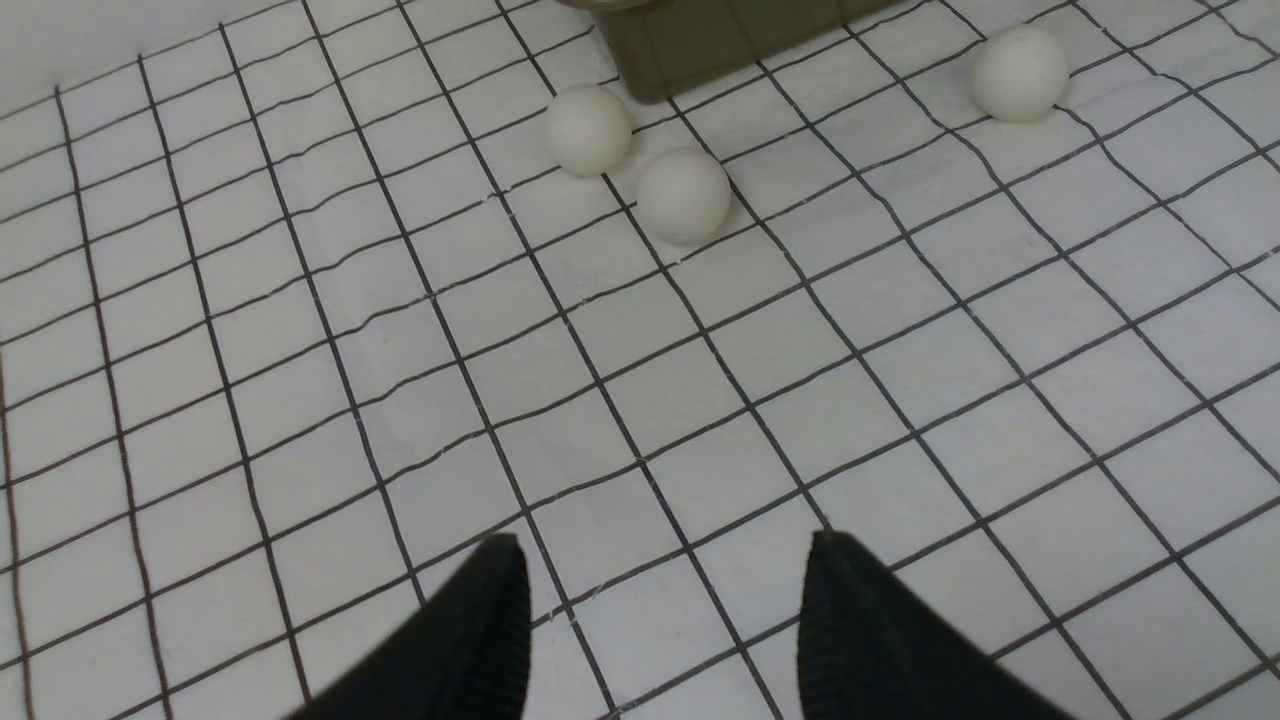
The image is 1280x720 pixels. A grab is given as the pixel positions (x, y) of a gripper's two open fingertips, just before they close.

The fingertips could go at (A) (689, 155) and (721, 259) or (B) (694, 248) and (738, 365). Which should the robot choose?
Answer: A

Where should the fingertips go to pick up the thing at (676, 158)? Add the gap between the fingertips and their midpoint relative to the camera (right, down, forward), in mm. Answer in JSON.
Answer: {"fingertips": [[615, 219], [753, 200]], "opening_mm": 61, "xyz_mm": [18, -72, 398]}

